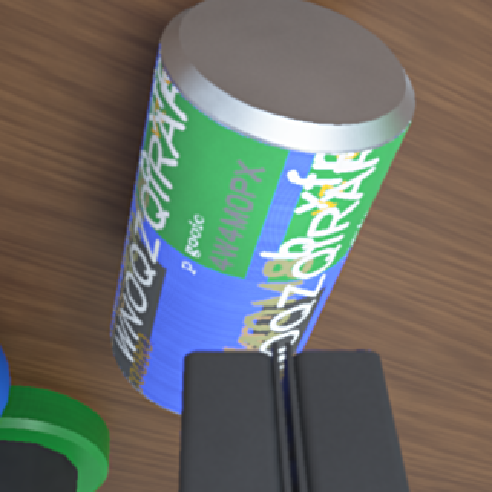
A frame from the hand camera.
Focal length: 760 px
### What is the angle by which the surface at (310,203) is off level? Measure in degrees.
About 10 degrees

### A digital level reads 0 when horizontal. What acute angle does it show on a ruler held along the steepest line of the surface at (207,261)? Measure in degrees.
About 24 degrees

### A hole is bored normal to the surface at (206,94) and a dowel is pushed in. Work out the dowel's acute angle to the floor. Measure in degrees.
About 28 degrees

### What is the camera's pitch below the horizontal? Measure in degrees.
About 44 degrees

